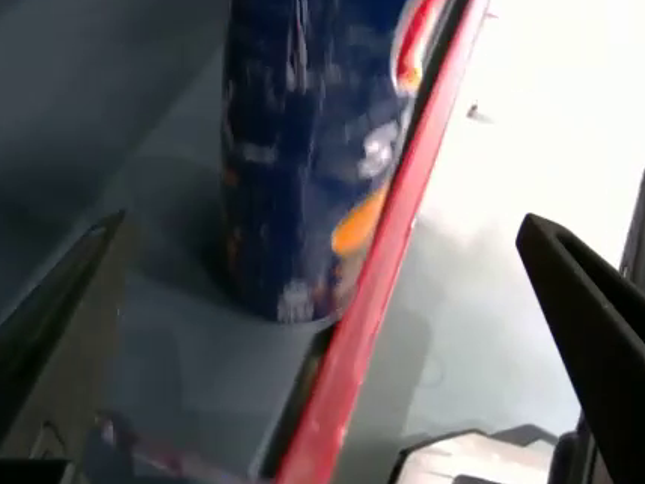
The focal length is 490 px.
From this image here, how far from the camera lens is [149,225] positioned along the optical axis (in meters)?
0.26

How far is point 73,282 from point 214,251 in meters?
0.17

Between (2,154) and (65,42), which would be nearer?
(2,154)

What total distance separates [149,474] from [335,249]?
119mm

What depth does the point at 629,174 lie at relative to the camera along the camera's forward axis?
1705 mm

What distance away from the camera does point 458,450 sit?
0.91 meters

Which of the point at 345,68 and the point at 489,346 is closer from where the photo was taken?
the point at 345,68

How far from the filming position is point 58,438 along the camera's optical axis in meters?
0.08

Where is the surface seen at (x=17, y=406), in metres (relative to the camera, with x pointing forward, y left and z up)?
(0.068, 0.044, -0.023)

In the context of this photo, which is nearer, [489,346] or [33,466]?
[33,466]

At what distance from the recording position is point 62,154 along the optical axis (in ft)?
0.92

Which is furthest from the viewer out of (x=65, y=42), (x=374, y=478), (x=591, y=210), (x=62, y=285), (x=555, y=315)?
(x=591, y=210)

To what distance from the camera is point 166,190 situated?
0.900ft

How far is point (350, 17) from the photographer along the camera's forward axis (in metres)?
0.11

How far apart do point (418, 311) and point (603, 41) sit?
4.607 feet

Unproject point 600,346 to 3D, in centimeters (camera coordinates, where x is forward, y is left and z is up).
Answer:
(9.9, -5.4, -2.0)

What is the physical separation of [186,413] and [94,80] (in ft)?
0.74

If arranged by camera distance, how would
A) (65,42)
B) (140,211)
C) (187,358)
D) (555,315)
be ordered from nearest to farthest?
(555,315) → (187,358) → (140,211) → (65,42)

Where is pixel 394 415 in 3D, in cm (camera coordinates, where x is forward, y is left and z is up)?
(115.8, -16.6, -40.4)

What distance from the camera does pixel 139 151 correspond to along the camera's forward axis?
0.29 metres

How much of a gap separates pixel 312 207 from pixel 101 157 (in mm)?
175

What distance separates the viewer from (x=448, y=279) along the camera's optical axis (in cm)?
138.9

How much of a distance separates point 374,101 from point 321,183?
3.1cm
